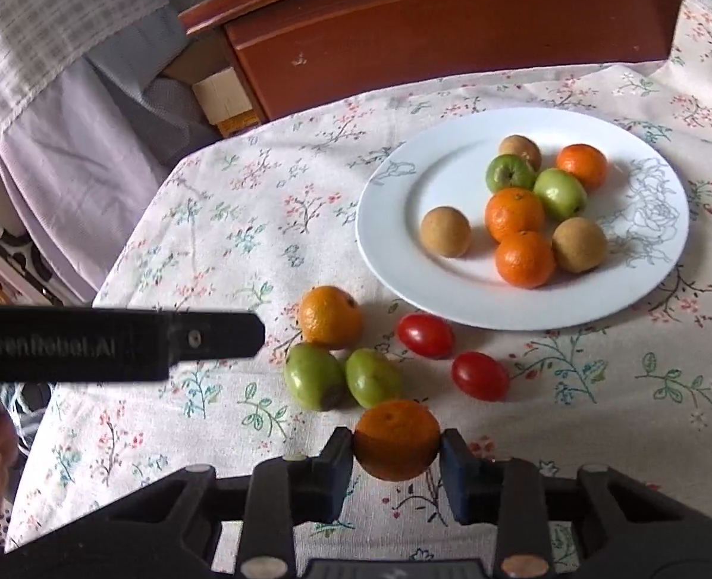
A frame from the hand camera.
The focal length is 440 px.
[request] Which of the two, the surface at (331, 402) or the surface at (214, 152), is further from the camera?
[reply] The surface at (214, 152)
[request] For my depth test, please say which of the surface at (49, 449) and the surface at (515, 504) is the farther object.
[reply] The surface at (49, 449)
[request] The surface at (662, 221) — depth (cm)?
[reply] Roughly 19.9 cm
[request] How far would I have to move to get from the surface at (515, 504) to the surface at (214, 152) in a straight line (cm)?
[reply] Roughly 46.7 cm
[request] What's the distance to the surface at (145, 279) from the camera position (cm)?
[reply] Roughly 35.2 cm
[request] I'm wondering how far the surface at (49, 449) is from the surface at (662, 221). In cm, please.
[reply] Roughly 43.6 cm
